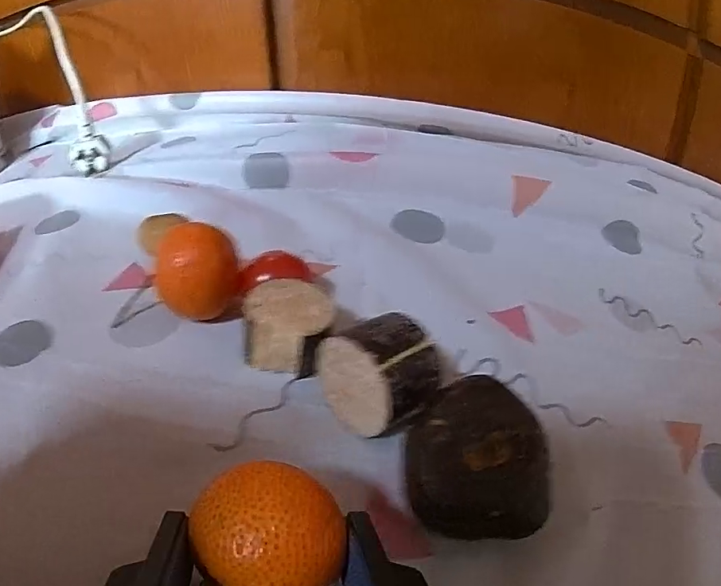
Please tell me whether the surface at <143, 461> or the surface at <155, 179> is farther from the camera.
surface at <155, 179>
How far does the surface at <532, 264> lie from the point of view of this shot? (in cm)
26.1
Between the surface at <624, 119> and the surface at <649, 478>, which is nearer the lens?
surface at <649, 478>
What's the distance to the surface at <597, 541> from the camera position? (in cm)
12.9
What's the z-distance of the surface at <60, 384> from the camera? (in cm)
15.8
Kindly provide the distance between the surface at <155, 179> and the surface at <60, 384>. (in cm)
18.7
What's the 3D distance the surface at <649, 478> to the surface at <597, 541>? (in cm)
4.0
